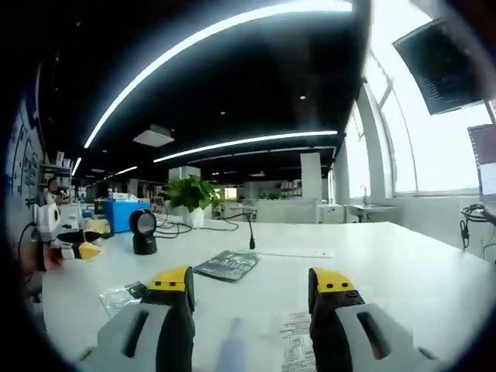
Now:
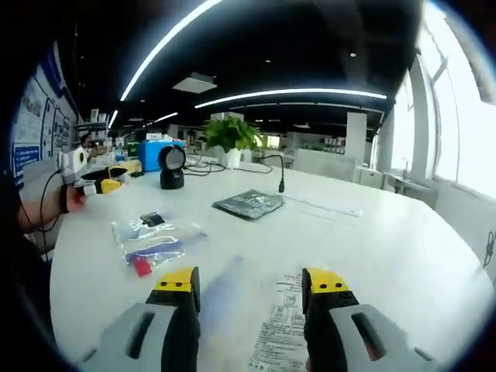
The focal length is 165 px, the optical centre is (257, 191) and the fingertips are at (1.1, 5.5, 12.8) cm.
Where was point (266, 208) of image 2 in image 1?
[244, 267]
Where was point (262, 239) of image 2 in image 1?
[250, 298]
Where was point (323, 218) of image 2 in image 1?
[298, 265]
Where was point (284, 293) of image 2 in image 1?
[288, 338]
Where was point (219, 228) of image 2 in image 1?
[206, 294]
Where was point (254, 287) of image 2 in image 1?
[261, 341]
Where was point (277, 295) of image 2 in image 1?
[284, 341]
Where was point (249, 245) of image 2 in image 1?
[241, 305]
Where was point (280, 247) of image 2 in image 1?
[270, 301]
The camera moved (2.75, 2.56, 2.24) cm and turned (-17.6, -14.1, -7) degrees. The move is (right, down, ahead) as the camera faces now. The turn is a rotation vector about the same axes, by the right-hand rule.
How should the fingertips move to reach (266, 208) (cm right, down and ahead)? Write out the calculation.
In image 1: (244, 267)
Lens distortion: too large to triangulate
Estimated depth: about 36.8 cm
Right of the camera = (x - centre x) * depth / focal length = (266 - 257) * 36.8 / 165 = 2.0 cm
Down from the camera = (y - centre y) * depth / focal length = (208 - 191) * 36.8 / 165 = 3.8 cm
From the fingertips = (right, down, depth) - fingertips = (2.0, 3.8, 36.8) - (1.1, 5.5, 12.8) = (0.9, -1.7, 24.0) cm
Would the fingertips close on that exact spot? no
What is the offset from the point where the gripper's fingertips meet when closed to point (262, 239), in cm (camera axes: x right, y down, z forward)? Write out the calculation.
In image 1: (250, 298)
Lens distortion: too large to triangulate
Estimated depth: about 25.3 cm
Right of the camera: about 0.7 cm
Down from the camera: about 7.7 cm
From the fingertips = (right, down, depth) - fingertips = (0.7, 7.7, 25.3) - (1.1, 5.5, 12.8) = (-0.4, 2.2, 12.5) cm
Would the fingertips close on that exact spot? no
